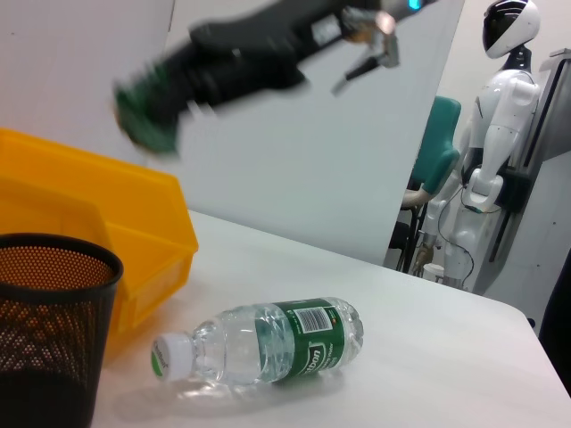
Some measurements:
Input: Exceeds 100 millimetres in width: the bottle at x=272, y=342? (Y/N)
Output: N
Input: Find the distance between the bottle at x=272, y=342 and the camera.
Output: Maybe 15.8 inches.
